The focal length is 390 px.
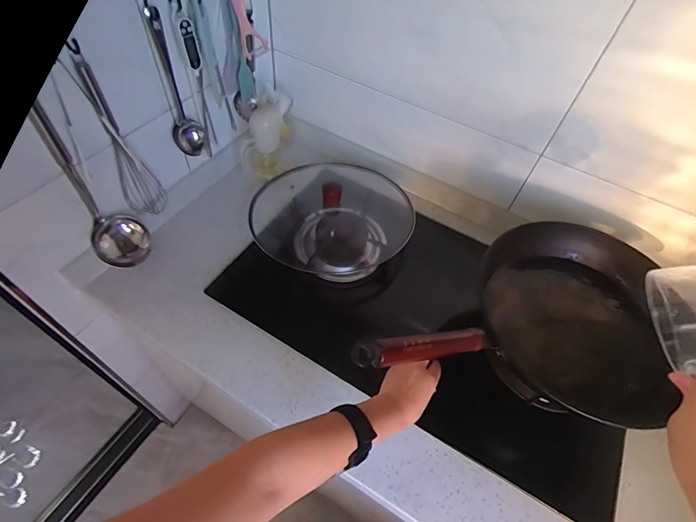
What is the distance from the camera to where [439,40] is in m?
0.640

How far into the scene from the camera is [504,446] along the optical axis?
72.4 centimetres

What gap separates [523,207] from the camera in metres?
0.783

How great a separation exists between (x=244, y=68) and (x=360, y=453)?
27.95 inches

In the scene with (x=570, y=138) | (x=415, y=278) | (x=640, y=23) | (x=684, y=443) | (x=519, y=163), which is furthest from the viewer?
(x=415, y=278)

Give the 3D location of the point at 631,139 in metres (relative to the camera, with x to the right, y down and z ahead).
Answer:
(0.442, -0.189, 0.601)

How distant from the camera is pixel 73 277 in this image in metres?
0.636

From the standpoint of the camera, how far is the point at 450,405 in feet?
2.452

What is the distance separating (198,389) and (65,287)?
26.82 inches

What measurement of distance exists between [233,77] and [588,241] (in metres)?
0.719

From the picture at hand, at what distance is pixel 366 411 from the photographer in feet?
1.520

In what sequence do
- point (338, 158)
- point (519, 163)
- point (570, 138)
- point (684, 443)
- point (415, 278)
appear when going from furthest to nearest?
point (338, 158)
point (415, 278)
point (519, 163)
point (570, 138)
point (684, 443)

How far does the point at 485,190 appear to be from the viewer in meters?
0.792

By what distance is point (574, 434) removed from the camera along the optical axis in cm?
68.0

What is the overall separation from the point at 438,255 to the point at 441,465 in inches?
15.58

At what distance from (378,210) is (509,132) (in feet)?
0.907

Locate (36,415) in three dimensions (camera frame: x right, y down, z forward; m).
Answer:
(-0.926, 0.459, 1.149)

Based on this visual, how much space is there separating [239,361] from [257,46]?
0.583 metres

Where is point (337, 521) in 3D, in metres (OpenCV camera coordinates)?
(-0.030, 0.769, 1.141)

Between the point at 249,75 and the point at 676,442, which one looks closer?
the point at 676,442

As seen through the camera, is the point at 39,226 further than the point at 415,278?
No

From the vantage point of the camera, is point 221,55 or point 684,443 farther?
point 221,55

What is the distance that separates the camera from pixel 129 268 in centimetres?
66.3
